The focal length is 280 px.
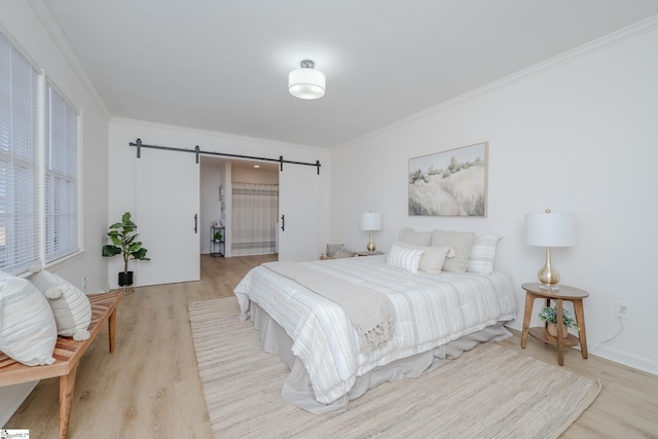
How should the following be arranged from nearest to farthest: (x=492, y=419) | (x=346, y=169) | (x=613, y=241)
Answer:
1. (x=492, y=419)
2. (x=613, y=241)
3. (x=346, y=169)

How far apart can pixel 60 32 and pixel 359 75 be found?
2492 mm

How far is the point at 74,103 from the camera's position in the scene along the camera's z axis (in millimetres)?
2703

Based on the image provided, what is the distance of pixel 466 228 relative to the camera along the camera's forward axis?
130 inches

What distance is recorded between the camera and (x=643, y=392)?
6.08 feet

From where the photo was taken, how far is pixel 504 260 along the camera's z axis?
116 inches

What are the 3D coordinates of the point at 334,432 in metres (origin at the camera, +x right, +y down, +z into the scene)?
(0.03, 1.14, 1.50)

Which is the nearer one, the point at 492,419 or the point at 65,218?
the point at 492,419

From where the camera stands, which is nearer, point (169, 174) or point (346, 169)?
point (169, 174)

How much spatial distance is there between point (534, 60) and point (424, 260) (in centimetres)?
209

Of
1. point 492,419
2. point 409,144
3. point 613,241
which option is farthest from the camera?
point 409,144

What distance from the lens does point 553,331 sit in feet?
7.62

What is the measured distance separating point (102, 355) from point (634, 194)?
4.36 m

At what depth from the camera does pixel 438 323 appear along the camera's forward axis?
84.2 inches

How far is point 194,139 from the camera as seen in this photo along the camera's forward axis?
472cm

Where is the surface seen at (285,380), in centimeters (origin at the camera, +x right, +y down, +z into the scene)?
(-30, 111, 193)

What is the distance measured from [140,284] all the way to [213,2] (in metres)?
4.11

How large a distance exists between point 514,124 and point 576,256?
137 cm

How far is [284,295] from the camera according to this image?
7.23 ft

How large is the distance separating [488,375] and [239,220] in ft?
21.9

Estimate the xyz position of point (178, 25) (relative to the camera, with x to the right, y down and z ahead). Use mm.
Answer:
(-1129, -1457, 2104)

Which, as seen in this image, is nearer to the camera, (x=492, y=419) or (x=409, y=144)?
(x=492, y=419)

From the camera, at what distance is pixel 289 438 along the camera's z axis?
1454mm
